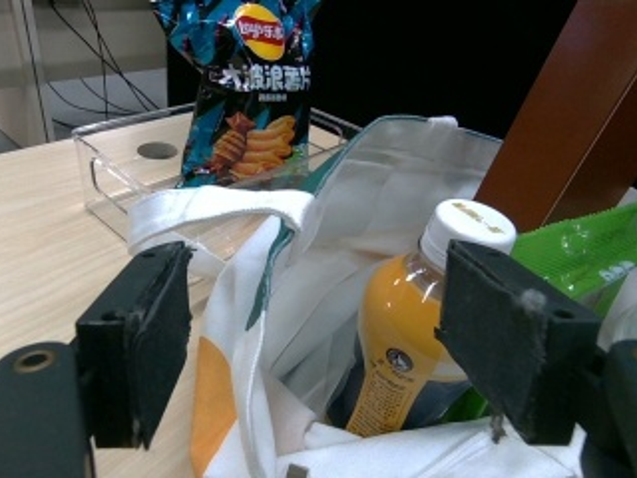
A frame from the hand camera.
What's nearer the camera in this picture, point [277, 92] or point [136, 283]? -> Point [136, 283].
How far is point [42, 42] from me, looking through this camera? Roughly is fine. -> 139 centimetres.
Check whether point [303, 297] lies at a greater depth than point [56, 411]. (Y/N) -> Y.
Check: point [118, 437] nearer than 3 centimetres to camera? (Y/N) -> N.
what is distance of point [206, 269] to the camera
Roughly is fine. -> 34 centimetres.
Based on this photo, what's the distance between point [206, 269] and point [277, 92]? Roughly is fine. -> 18 centimetres.
